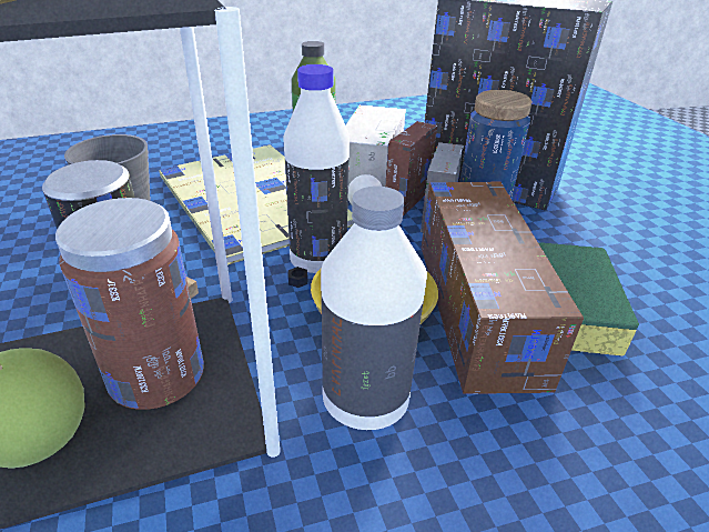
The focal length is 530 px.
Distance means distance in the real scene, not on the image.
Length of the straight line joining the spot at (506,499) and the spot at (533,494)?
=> 1.8 cm
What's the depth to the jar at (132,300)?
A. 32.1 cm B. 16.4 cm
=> A. 32.1 cm
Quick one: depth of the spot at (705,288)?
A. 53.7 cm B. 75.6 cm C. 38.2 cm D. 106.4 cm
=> A. 53.7 cm
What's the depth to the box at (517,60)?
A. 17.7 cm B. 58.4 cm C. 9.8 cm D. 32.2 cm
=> B. 58.4 cm
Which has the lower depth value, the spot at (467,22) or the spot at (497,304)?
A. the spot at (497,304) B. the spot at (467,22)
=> A. the spot at (497,304)
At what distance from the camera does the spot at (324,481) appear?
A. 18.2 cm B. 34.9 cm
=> B. 34.9 cm
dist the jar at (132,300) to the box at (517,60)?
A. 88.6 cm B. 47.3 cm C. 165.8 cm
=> B. 47.3 cm
